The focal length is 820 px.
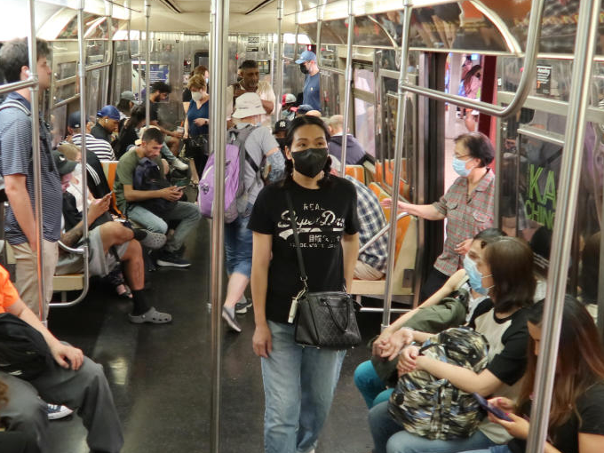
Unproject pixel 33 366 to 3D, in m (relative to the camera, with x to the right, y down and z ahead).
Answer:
(-1.24, 0.65, 3.66)

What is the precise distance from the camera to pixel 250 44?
61.1 feet

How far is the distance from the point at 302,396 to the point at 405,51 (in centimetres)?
183

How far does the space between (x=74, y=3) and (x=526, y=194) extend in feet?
14.4

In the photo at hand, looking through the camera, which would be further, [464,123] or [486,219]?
[464,123]

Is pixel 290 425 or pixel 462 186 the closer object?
pixel 290 425

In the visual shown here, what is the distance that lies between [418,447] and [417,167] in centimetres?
377

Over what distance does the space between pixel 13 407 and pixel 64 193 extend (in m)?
3.05

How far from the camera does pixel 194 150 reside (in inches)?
428

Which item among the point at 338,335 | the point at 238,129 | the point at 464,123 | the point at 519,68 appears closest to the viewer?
the point at 338,335

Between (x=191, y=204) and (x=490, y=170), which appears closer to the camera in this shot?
(x=490, y=170)

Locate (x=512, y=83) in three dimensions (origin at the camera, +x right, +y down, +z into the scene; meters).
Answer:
(1.18, -0.80, 4.73)

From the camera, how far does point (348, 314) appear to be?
3.42m

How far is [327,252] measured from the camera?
11.7 ft

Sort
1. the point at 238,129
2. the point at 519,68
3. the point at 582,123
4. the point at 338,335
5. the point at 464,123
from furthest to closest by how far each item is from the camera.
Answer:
the point at 464,123 → the point at 238,129 → the point at 519,68 → the point at 338,335 → the point at 582,123

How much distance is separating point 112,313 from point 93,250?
2.01 feet

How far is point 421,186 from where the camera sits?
22.8ft

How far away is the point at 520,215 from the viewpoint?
187 inches

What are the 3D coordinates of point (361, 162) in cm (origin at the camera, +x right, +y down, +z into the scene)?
(62, -67, 860)

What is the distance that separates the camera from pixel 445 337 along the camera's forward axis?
3548mm

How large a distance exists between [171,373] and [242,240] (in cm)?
102

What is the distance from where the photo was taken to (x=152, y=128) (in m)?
6.63

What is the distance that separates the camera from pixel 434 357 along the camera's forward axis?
3.49 meters
